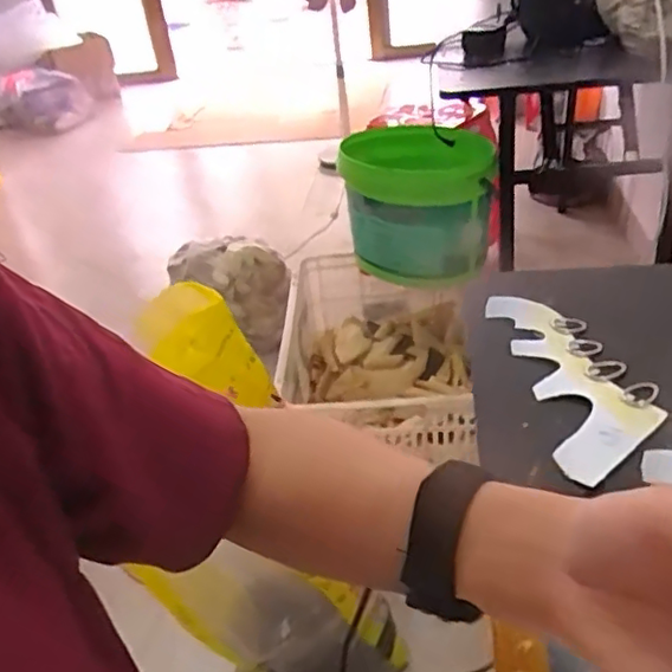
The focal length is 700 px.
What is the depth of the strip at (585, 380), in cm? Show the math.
Edge pixels: (487, 299), (632, 453)
Physical size: about 16.3 cm
Size in pixels = sqrt((632 - 487)^2 + (453 - 299)^2) = 212 px
Depth = focal length * physical size / size in pixels = 700 * 16.3 / 212 = 53.8 cm
